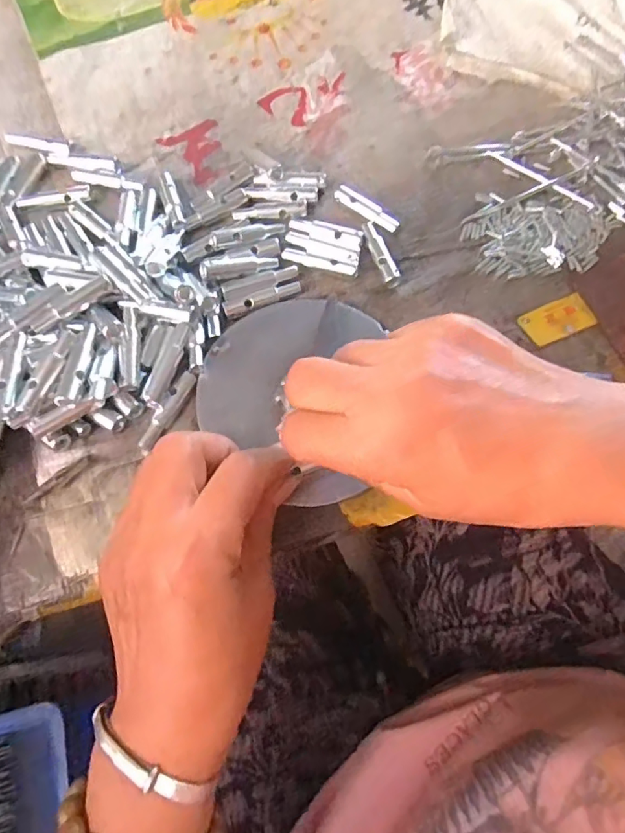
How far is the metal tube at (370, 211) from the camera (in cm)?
35.6
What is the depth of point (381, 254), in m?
0.337
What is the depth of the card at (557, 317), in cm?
32.9
